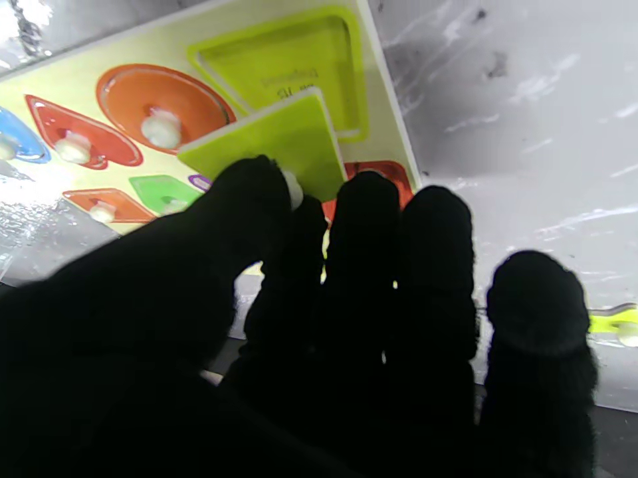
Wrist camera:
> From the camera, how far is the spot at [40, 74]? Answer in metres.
Maybe 0.132 m.
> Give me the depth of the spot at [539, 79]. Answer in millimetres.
Depth: 95 mm.
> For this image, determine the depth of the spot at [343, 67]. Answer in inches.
About 4.0 in.
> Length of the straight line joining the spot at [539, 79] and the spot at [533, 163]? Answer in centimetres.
Approximately 3.3 cm.
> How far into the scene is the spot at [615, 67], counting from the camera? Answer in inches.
Approximately 3.5 in.
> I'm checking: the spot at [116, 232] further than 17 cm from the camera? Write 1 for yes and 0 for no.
1
